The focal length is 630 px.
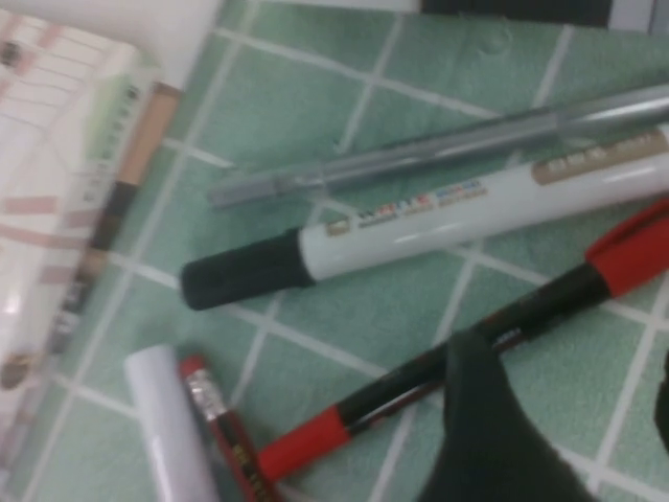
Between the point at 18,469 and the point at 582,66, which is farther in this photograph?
the point at 18,469

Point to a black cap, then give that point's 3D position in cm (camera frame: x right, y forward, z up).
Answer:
(248, 271), at (-2.2, 17.6, -0.4)

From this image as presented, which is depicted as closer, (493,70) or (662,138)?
(662,138)

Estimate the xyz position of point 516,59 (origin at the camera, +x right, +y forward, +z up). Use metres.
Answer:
(0.054, 0.181, 0.057)

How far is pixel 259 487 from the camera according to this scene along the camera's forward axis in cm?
17.2

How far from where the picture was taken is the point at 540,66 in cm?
17.9

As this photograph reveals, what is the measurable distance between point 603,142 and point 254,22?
4.44 inches

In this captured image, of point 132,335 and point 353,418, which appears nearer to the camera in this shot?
point 353,418

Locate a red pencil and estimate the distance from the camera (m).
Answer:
(225, 440), 0.177 m

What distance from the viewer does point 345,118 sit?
0.632 ft

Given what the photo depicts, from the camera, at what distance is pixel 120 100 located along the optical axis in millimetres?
197

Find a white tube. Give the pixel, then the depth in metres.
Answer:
(172,423), 0.177 metres

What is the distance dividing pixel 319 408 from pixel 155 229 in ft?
0.252

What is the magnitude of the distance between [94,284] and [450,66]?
12.8 centimetres

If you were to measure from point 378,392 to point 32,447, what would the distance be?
0.111 meters

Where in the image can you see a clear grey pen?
(439, 152)

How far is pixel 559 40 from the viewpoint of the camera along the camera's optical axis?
0.584ft

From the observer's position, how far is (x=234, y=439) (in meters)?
0.177

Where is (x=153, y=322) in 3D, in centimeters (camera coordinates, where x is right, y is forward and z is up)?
(-5.3, 19.5, -2.0)

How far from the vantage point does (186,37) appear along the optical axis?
0.682 ft

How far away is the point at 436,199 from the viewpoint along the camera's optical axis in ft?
0.556
